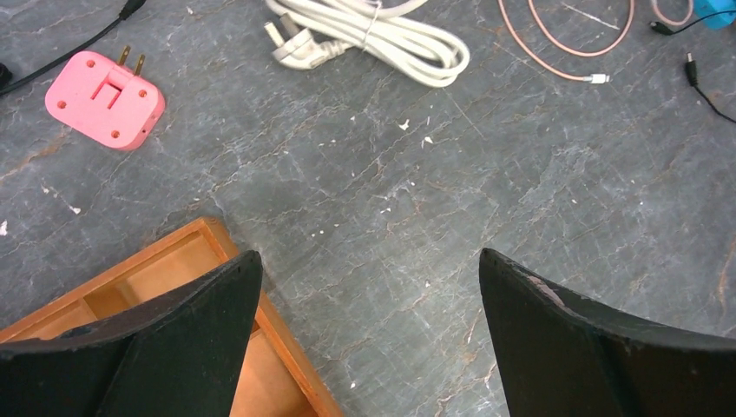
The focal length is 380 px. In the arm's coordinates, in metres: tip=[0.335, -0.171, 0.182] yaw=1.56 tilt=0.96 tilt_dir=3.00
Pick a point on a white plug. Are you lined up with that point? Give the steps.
White plug: pixel (299, 54)
Spot straight below the gripper: (333, 245)
Error right in the image ~ -0.030 m
Error up in the image ~ 0.152 m
Image right, in the arm's axes = (cos(yaw), sin(yaw)) = (cos(1.56), sin(1.56)) = (0.011, 1.000)
Image up, in the arm's axes = (-sin(yaw), cos(yaw)) = (-1.000, 0.011)
Move = error right * image right + error up * image up = -0.030 * (0.011, 1.000) + 0.152 * (-1.000, 0.011) = (-0.152, -0.028) m
New position = tip + move = (0.335, -0.171) + (-0.152, -0.028) = (0.183, -0.199) m
Length of the move = sqrt((-0.152)**2 + (-0.028)**2) = 0.155 m
Lined up (within 0.02 m)? 0.155 >= 0.02, so no
